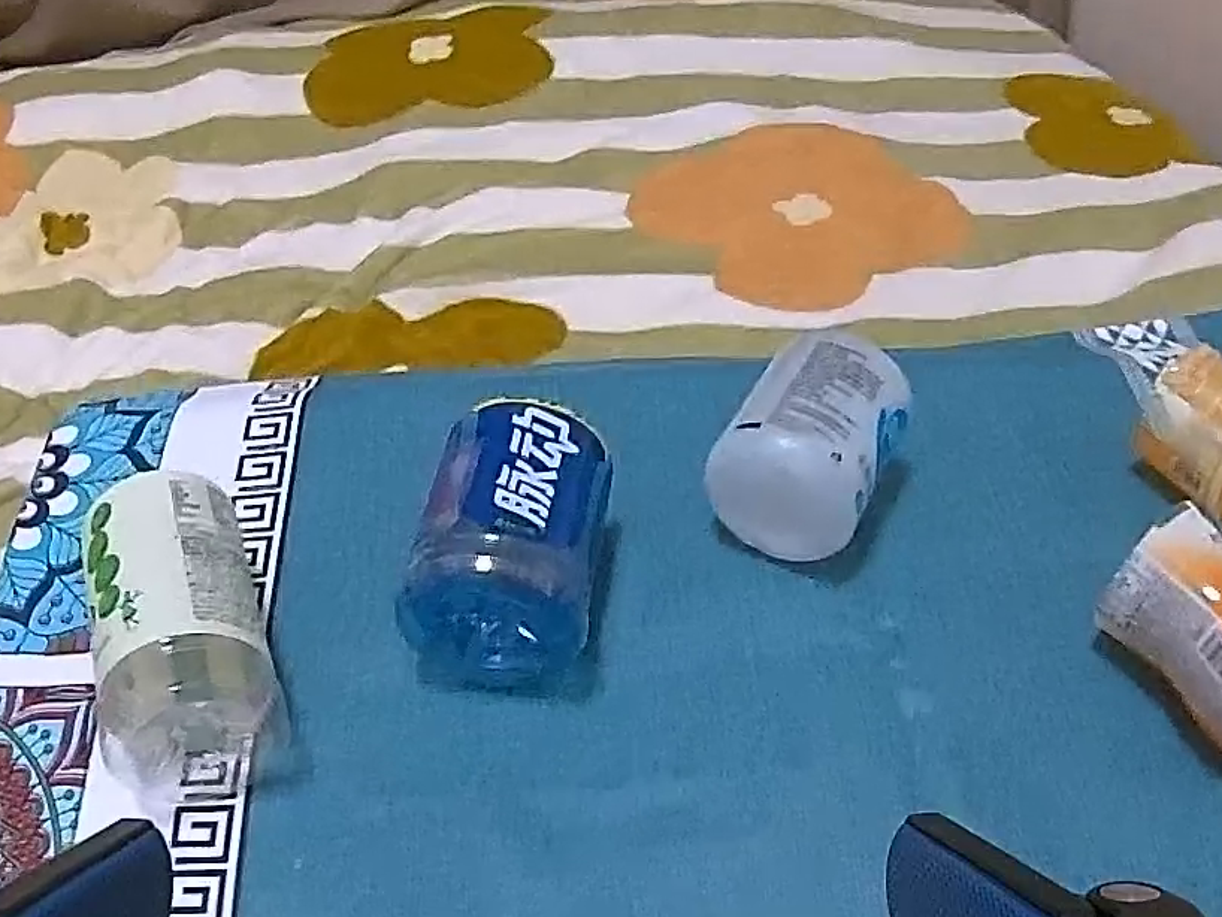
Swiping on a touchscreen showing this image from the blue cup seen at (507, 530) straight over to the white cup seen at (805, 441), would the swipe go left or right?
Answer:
right
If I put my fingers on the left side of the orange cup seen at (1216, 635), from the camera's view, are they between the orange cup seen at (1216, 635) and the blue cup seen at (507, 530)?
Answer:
yes
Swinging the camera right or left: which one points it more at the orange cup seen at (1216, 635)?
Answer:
right
